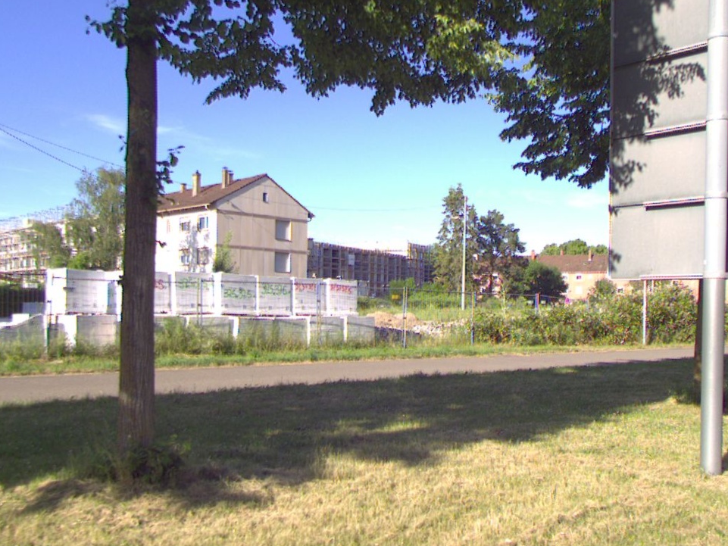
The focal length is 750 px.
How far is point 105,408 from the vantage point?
32.2 ft

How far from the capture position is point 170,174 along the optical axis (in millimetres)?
5956

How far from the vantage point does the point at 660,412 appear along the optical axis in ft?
37.1

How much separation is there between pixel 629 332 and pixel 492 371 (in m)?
15.9

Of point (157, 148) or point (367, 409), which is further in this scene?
point (367, 409)

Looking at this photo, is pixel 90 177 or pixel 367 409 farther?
pixel 90 177

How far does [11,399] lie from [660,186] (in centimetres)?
851

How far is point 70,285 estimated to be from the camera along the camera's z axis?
58.6 ft

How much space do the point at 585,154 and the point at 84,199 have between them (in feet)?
171

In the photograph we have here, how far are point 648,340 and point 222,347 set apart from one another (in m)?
19.2

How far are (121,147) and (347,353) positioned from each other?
14.0 m

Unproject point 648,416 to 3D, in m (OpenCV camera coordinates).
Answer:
(4.08, 1.99, 10.73)

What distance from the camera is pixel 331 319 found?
70.0 ft

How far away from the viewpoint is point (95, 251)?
55.8 m

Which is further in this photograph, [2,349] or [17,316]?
[17,316]

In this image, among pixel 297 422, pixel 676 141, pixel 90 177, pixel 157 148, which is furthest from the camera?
pixel 90 177

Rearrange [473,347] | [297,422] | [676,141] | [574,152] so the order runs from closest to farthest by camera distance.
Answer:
[676,141], [297,422], [574,152], [473,347]

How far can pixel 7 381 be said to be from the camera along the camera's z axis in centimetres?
1287

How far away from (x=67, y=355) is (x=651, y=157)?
12.1 m

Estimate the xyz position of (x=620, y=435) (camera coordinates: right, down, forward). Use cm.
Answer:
(306, 187, 893)

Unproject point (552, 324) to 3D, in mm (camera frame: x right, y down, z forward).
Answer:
(6829, 1818, 27210)

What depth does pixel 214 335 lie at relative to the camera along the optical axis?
59.8 ft

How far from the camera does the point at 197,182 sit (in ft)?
229
